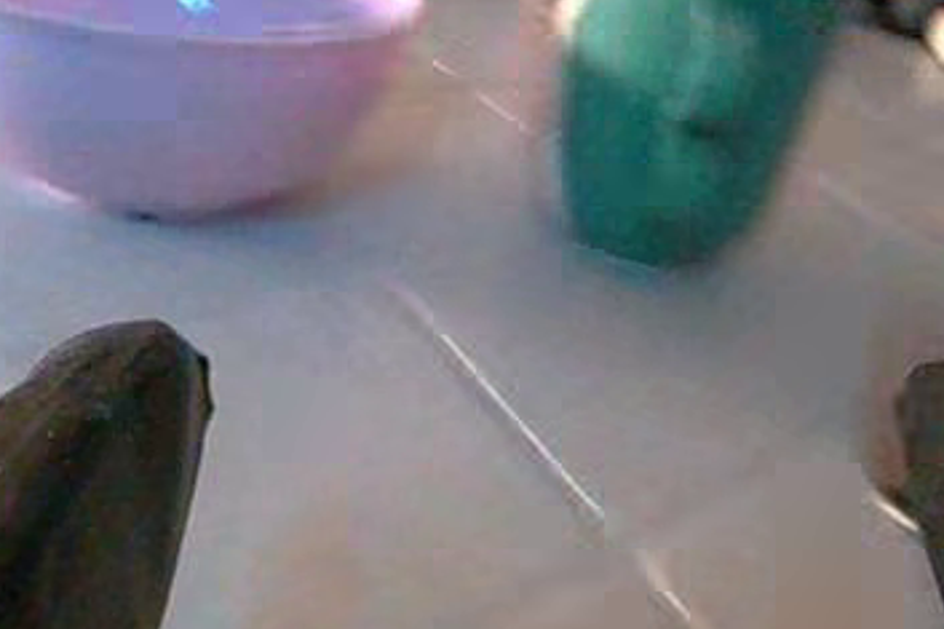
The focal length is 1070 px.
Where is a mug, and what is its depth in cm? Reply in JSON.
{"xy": [704, 25], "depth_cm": 26.0}
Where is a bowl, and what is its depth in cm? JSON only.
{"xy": [175, 54], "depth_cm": 22.6}
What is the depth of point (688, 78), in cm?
26.6
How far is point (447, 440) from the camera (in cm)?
22.1
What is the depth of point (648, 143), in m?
0.282
